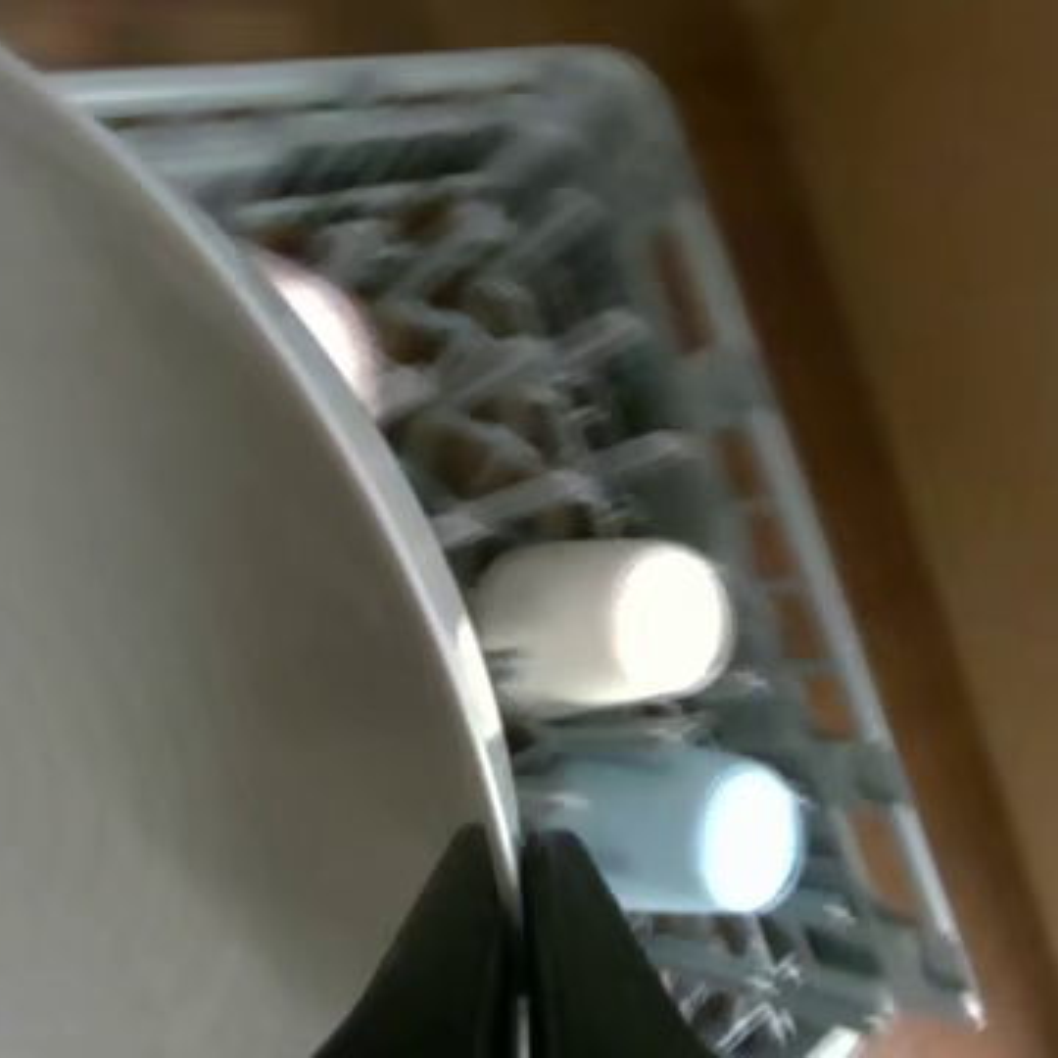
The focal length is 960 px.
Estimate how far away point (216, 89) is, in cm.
31.8
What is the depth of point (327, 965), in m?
0.114
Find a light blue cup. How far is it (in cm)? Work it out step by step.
Position in the image: (683, 818)
Opposite edges: (662, 750), (662, 912)
Span in the image = 912 - 750 = 162 px
Real span ≈ 6.6 cm
Distance from the camera = focal length × real span / span in the image = 960 × 6.6 / 162 = 39.1 cm
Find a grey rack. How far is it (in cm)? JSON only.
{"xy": [468, 177], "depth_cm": 43.6}
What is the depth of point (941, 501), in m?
0.623
